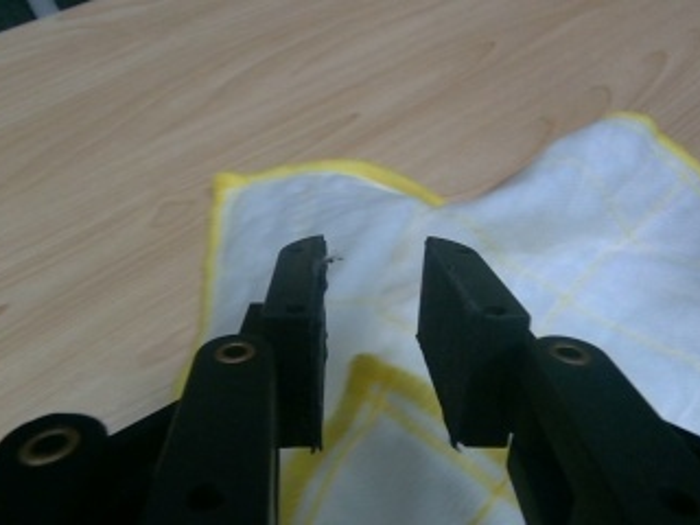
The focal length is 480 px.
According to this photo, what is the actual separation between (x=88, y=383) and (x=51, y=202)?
0.093 meters

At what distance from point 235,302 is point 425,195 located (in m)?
0.094

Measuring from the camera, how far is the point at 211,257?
19.1cm

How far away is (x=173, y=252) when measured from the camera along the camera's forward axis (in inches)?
7.56

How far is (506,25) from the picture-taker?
279 millimetres

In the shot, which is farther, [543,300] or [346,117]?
[346,117]

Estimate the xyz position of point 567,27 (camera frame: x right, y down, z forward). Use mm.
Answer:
(126, -136, 278)

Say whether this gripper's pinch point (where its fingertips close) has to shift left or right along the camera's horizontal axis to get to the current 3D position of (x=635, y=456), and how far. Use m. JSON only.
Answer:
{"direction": "right", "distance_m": 0.026}

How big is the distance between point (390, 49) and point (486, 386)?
23.4 cm

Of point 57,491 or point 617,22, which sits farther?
point 617,22

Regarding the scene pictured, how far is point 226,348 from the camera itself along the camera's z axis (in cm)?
7.2

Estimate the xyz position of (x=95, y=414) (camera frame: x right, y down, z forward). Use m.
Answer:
(-0.087, 0.052, 0.157)

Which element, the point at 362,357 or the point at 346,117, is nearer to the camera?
the point at 362,357

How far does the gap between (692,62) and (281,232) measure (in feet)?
0.795

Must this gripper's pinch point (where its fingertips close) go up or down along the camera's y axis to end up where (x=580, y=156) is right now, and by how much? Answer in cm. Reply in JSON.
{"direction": "up", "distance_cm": 4.5}

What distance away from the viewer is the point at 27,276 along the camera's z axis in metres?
0.185

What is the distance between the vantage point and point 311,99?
0.243m

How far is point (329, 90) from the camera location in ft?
0.810

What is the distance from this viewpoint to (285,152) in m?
0.223

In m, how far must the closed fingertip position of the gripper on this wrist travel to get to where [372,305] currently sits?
0.050

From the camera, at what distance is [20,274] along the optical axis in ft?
0.610

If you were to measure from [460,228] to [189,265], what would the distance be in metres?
0.106

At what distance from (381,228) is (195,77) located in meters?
0.158

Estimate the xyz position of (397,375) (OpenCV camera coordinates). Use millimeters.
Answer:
(15, 37, 158)

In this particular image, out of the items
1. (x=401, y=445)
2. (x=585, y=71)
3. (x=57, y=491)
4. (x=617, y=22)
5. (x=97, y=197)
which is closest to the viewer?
(x=57, y=491)

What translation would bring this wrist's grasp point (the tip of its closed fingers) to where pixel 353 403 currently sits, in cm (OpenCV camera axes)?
(-0.4, 4.0, 4.3)

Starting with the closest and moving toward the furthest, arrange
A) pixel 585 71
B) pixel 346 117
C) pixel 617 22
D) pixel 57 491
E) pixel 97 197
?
pixel 57 491 < pixel 97 197 < pixel 346 117 < pixel 585 71 < pixel 617 22
